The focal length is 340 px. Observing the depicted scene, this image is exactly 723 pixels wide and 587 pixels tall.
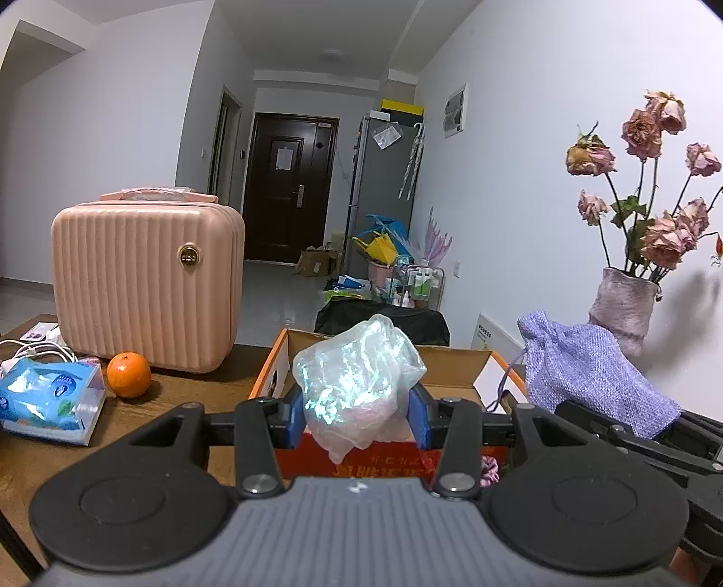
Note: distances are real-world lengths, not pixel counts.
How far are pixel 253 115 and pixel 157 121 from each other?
91.82 inches

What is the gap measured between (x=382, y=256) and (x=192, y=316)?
227.5cm

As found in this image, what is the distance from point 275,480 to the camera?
0.061 m

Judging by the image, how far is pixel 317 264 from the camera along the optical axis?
4243mm

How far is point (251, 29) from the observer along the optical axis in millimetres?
2442

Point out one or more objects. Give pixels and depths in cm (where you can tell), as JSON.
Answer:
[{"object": "blue tissue pack", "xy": [49, 399]}, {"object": "pink ribbed case", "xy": [144, 284], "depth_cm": 38.0}, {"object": "open cardboard box", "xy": [457, 368], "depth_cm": 51.4}, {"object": "crumpled translucent plastic bag", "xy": [356, 384], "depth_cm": 12.9}, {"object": "wooden table", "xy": [40, 456]}]

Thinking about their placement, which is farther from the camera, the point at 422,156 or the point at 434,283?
the point at 422,156

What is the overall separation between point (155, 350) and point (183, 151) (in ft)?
8.283

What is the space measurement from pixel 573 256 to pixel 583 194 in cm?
51.2

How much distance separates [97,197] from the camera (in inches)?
83.95

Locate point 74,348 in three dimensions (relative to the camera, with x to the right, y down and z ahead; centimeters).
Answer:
(-45.3, 7.4, 38.9)

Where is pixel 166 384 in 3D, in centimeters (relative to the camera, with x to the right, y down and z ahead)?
(-27.0, 11.6, 40.7)

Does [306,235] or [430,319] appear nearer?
[430,319]

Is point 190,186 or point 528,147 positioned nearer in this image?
point 528,147

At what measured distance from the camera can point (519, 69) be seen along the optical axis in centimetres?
117.8

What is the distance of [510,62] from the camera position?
1.248 m

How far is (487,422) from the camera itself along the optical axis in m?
0.098

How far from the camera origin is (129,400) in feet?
1.155
